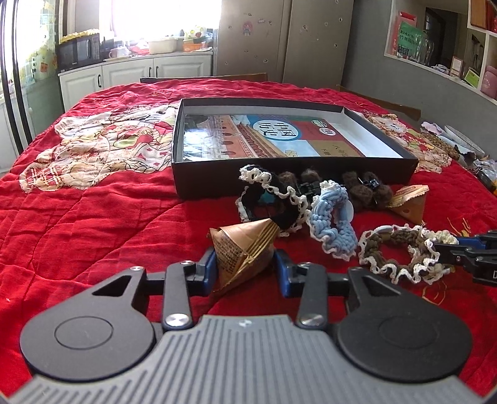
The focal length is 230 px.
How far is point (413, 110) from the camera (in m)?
0.822
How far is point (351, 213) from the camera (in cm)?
19.6
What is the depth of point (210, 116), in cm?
36.9
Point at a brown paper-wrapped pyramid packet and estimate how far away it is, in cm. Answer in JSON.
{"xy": [244, 247], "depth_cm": 13.4}
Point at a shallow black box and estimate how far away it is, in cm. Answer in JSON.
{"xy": [207, 178], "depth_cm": 20.8}
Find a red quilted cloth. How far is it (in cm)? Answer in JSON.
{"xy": [66, 239], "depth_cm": 16.1}
